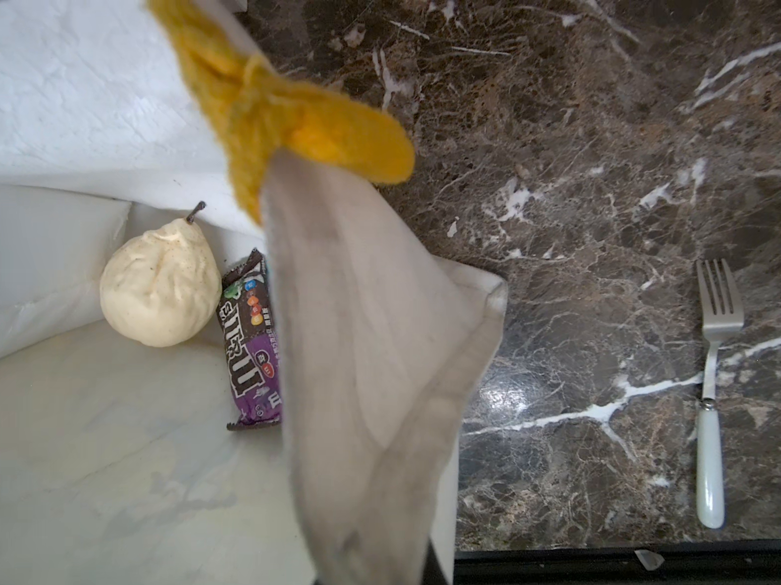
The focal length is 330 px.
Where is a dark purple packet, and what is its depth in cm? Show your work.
Pixel: (244, 312)
Edge pixels: (241, 264), (256, 428)
Apparent size = sqrt((256 - 241)^2 + (428 - 264)^2) = 165 px
True size: about 11.9 cm
Distance = focal length * true size / apparent size = 330 * 11.9 / 165 = 23.8 cm
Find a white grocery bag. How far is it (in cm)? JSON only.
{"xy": [20, 114], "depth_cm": 9.0}
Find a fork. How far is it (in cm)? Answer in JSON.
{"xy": [723, 312], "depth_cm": 22.1}
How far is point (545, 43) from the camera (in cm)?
22.6
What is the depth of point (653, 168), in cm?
22.6
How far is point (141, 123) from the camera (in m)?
0.095
